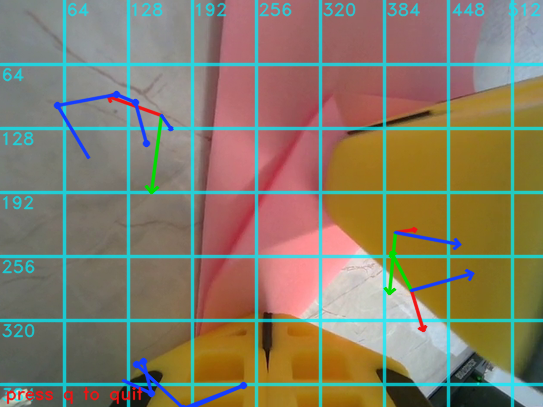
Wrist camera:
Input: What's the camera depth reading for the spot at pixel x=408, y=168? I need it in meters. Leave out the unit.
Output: 0.054
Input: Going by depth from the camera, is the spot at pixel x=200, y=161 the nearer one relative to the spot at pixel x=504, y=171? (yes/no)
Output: no
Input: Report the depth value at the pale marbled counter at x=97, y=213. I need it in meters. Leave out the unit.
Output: 0.054
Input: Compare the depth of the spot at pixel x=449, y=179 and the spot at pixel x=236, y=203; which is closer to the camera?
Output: spot at pixel x=449, y=179
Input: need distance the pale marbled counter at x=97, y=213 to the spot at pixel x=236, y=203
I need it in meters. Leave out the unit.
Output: 0.027
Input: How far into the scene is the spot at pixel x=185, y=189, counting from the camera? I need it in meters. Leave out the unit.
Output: 0.063
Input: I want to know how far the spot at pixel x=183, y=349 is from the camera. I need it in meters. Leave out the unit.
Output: 0.069
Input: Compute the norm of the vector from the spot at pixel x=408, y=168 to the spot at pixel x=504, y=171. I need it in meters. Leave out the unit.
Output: 0.014
